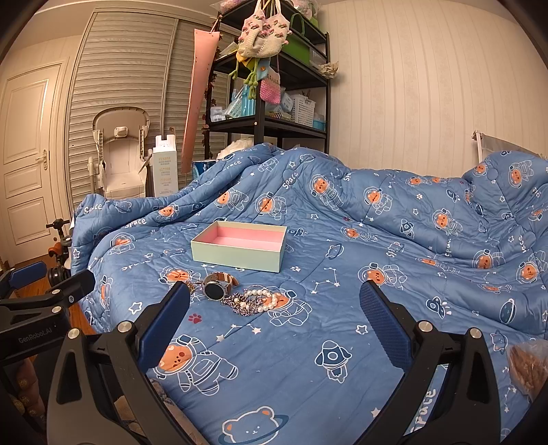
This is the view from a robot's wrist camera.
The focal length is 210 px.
larger camera distance the spot at (397,114) or the blue astronaut-bear quilt located at (377,260): the spot at (397,114)
more distant: the spot at (386,304) or the spot at (111,274): the spot at (111,274)
camera proximity the spot at (302,264) vs the spot at (155,335): the spot at (155,335)
the spot at (350,223) camera distance: 668 millimetres
the spot at (333,220) camera range: 676 millimetres
